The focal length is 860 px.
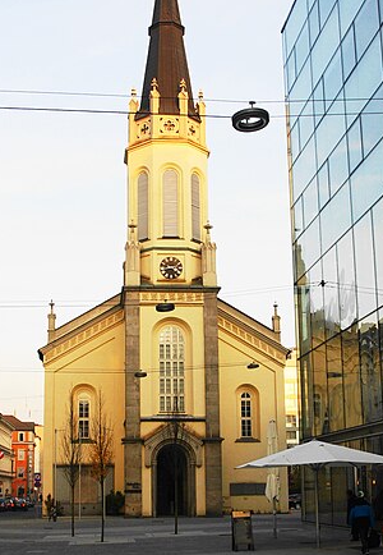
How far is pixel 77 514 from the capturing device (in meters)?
52.7

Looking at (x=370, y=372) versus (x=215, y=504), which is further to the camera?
(x=215, y=504)

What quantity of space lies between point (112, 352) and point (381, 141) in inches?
1348

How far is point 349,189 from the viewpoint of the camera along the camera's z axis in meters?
28.0

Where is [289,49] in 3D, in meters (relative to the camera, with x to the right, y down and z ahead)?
(4.13, -9.64, 36.76)

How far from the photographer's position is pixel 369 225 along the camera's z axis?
2606 cm

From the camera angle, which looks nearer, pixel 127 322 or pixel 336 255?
pixel 336 255

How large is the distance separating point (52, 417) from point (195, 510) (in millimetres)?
11019

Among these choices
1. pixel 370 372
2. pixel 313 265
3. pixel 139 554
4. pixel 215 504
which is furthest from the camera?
pixel 215 504

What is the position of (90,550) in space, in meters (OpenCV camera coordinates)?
(-2.85, 7.65, 24.11)

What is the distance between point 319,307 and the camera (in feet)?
104

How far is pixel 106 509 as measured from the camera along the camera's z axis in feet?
170

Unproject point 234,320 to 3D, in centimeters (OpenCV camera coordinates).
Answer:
(279, 279, 5647)

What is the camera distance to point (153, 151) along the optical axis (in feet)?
187

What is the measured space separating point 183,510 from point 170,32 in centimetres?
3234

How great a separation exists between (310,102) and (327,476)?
13875mm

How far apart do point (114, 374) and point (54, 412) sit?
4558 millimetres

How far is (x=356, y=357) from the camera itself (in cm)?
2765

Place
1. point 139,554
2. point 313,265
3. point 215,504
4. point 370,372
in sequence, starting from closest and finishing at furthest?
point 139,554 < point 370,372 < point 313,265 < point 215,504

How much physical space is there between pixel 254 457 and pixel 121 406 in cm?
907

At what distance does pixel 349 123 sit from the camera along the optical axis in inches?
1107

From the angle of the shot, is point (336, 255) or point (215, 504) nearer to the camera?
point (336, 255)

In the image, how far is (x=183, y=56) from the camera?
199 ft
